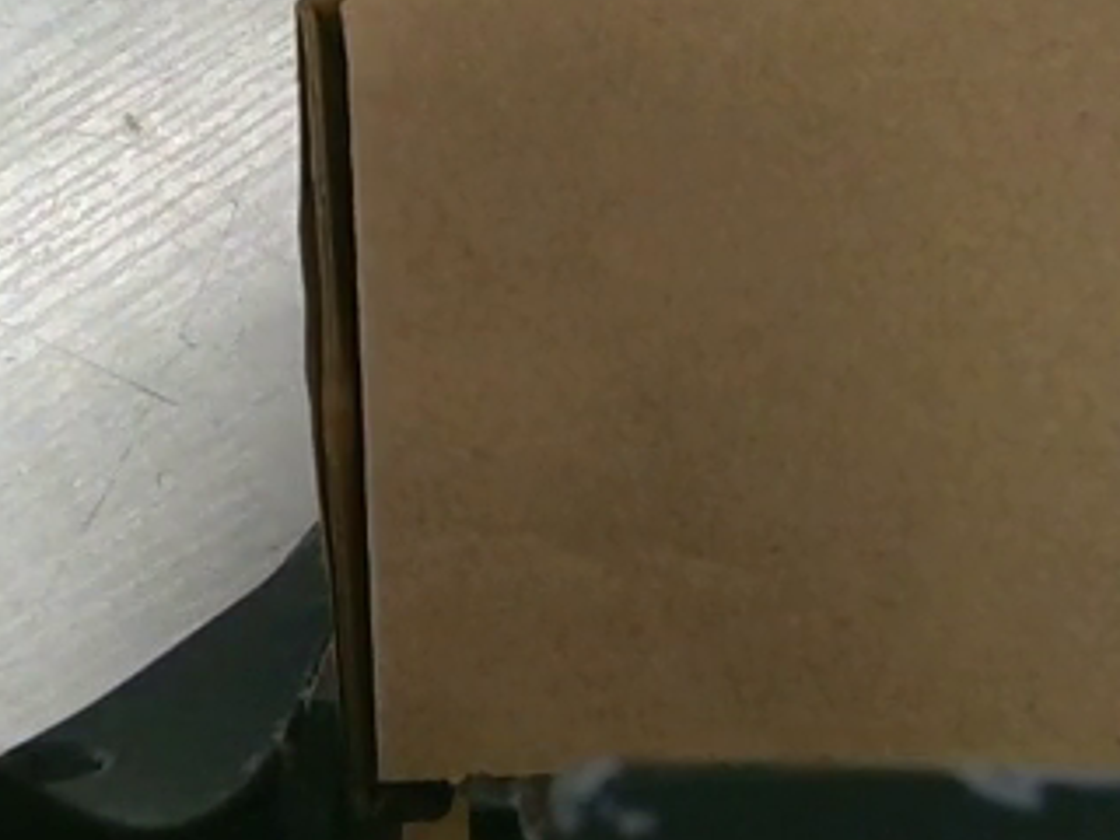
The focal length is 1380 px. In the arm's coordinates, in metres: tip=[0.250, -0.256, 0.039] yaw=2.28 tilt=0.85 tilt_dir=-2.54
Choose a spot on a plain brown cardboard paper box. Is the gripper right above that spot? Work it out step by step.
Plain brown cardboard paper box: pixel (1048, 337)
Going straight down, the gripper lands at: (424, 477)
Error right in the image ≈ 0.030 m
Error up in the image ≈ 0.021 m
Image right, in the arm's axes = (cos(yaw), sin(yaw)) = (cos(2.28), sin(2.28)) = (-0.651, 0.759)
Image up, in the arm's axes = (-sin(yaw), cos(yaw)) = (-0.759, -0.651)
Move = error right × image right + error up × image up = 0.030 × (-0.651, 0.759) + 0.021 × (-0.759, -0.651) = (-0.035, 0.009) m
New position = tip + move = (0.250, -0.256) + (-0.035, 0.009) = (0.215, -0.247) m
Distance to move = √((-0.035)² + 0.009²) = 0.036 m
Lined up (within 0.02 m)? 0.036 ≥ 0.02, so no
